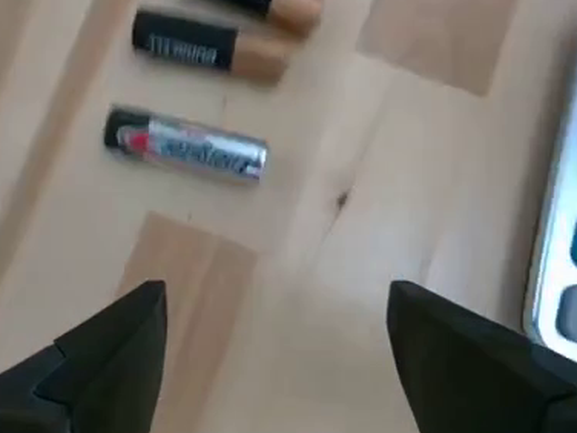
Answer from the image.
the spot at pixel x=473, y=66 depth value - 171 mm
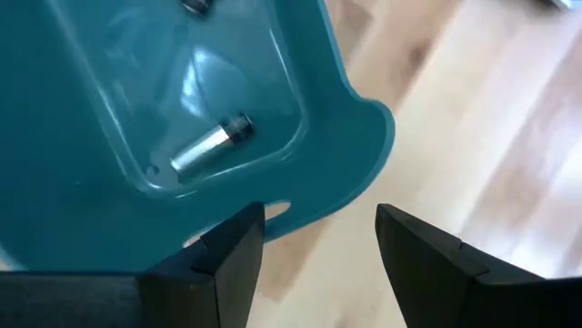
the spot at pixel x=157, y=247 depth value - 135 mm
